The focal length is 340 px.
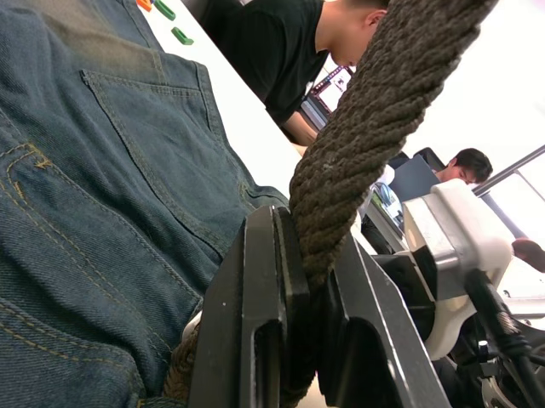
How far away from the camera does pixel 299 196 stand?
7.2 centimetres

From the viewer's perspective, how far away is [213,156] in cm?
35.7

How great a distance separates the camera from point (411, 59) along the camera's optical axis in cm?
6.3

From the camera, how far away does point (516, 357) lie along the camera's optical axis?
0.123 meters

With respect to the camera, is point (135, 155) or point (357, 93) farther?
point (135, 155)

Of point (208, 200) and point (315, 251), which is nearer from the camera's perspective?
point (315, 251)

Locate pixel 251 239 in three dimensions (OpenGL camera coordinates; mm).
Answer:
(-4, -8, -70)

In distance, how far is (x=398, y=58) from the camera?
0.213 feet

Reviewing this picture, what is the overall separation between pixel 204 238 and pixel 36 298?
4.77 inches

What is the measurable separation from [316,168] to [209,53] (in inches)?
25.27

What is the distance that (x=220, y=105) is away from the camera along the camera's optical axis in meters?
0.499

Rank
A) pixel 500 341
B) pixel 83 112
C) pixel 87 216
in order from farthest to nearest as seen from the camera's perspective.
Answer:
1. pixel 83 112
2. pixel 87 216
3. pixel 500 341

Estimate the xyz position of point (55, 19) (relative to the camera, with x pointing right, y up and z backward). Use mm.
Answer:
(-168, 144, -260)

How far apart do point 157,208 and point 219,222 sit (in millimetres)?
70

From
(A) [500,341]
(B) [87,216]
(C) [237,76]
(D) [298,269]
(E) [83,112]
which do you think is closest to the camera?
(D) [298,269]

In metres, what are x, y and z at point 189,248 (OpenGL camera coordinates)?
(-0.052, -0.031, -0.220)

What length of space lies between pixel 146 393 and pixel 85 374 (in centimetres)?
2.9

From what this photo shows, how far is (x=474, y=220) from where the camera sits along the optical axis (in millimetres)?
143

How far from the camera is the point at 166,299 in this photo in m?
0.186

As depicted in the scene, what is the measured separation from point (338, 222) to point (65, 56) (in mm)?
282

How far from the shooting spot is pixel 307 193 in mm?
70

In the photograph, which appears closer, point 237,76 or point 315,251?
point 315,251

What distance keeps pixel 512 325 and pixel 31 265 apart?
0.655ft
